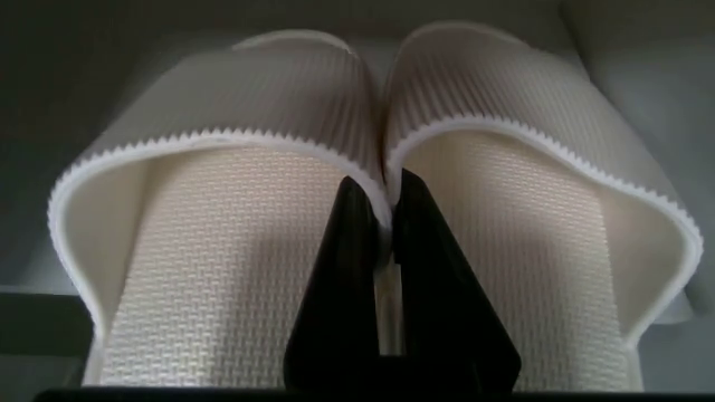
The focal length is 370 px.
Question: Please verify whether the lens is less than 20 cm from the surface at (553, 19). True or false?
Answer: false

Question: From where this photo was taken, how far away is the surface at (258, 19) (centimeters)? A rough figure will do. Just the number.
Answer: 26

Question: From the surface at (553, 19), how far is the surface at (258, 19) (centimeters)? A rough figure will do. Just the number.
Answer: 20

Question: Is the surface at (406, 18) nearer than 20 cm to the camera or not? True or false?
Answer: false

